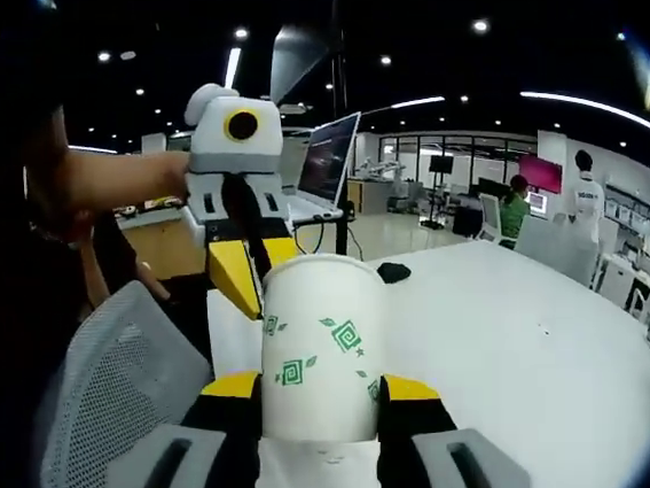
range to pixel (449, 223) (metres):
4.27
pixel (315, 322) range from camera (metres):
0.10
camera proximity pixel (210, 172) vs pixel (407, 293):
pixel (210, 172)
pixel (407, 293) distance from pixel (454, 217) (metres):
4.08
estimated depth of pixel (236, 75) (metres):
2.95
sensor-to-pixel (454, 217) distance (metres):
3.93
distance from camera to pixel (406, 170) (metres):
5.31
